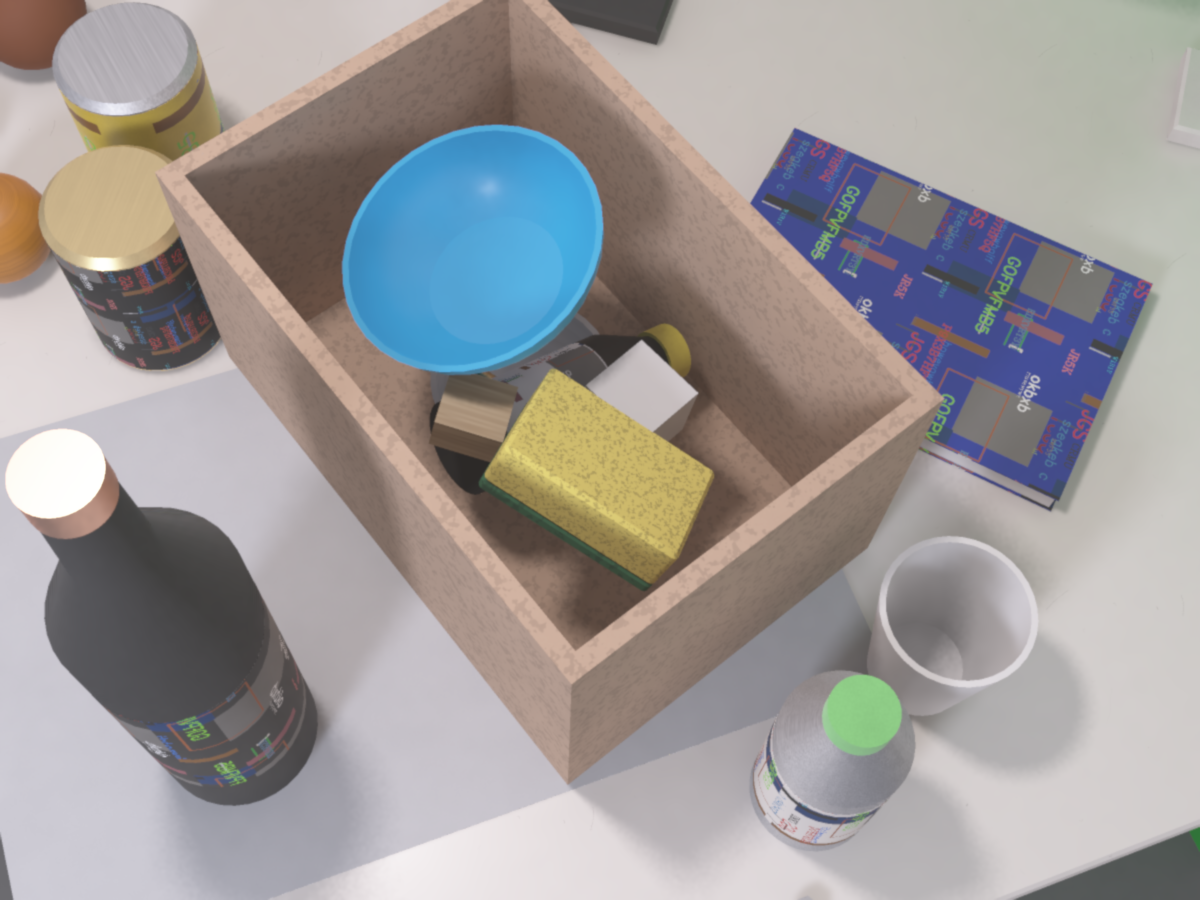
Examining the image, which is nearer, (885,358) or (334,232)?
(885,358)

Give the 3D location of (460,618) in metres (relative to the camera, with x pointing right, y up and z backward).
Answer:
(-0.065, -0.078, -0.698)

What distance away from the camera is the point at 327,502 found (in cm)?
78.7

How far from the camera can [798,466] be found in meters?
0.772

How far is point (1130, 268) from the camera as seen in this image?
2.835 ft

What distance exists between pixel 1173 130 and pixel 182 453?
0.604 meters

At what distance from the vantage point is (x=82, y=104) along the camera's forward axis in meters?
0.761

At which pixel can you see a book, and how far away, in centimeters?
(964, 309), 83.1 centimeters

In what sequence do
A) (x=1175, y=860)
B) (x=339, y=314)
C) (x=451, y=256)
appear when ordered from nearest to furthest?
(x=451, y=256), (x=339, y=314), (x=1175, y=860)

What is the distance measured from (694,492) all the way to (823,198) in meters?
0.275

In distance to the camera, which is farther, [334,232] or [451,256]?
[334,232]

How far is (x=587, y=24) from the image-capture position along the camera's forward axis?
925 millimetres

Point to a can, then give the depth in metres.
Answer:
(136, 80), 0.765 metres

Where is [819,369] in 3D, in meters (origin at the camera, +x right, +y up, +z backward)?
(0.101, 0.037, -0.688)

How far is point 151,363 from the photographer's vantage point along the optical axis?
0.805 meters

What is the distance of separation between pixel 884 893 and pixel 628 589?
19.2cm

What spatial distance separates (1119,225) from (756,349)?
0.283 metres

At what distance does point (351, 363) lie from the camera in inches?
32.25

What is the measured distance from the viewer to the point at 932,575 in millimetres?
721
